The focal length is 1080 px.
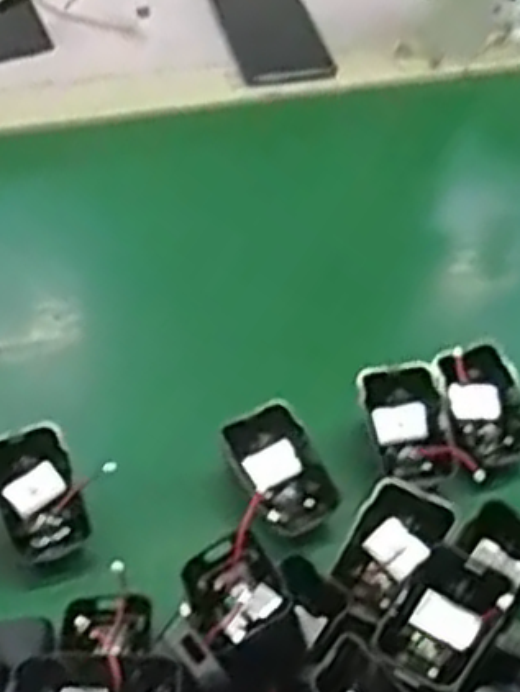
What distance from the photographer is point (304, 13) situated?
0.91 m

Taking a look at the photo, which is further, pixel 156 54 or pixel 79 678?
pixel 156 54

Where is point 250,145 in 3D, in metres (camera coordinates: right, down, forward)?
(-0.007, -0.139, 0.772)

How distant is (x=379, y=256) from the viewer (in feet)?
2.48

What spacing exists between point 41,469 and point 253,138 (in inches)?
12.38

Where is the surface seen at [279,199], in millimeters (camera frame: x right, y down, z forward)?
(14, -101, 769)

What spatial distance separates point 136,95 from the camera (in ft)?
2.79

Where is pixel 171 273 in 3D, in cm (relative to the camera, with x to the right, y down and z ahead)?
(-6.3, -5.1, 77.9)

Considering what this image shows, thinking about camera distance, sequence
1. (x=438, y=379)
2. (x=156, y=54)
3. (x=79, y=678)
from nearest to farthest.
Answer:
(x=79, y=678) < (x=438, y=379) < (x=156, y=54)

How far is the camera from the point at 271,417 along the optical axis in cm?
57.4

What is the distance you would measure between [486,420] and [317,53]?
0.40m

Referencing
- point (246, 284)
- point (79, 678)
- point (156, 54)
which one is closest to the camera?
point (79, 678)

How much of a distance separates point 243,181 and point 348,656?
408 millimetres

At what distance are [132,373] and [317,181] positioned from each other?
0.19 metres

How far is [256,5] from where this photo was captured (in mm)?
937

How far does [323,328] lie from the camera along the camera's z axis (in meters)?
0.76

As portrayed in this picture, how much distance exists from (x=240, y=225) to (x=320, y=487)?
26.5 centimetres

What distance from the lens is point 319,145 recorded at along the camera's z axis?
770mm

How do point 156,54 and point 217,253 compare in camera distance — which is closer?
point 217,253

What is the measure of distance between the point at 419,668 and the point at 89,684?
0.15 m

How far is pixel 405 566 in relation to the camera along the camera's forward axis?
0.51 meters

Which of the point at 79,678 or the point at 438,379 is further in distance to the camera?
the point at 438,379

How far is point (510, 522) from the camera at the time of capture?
0.52 meters
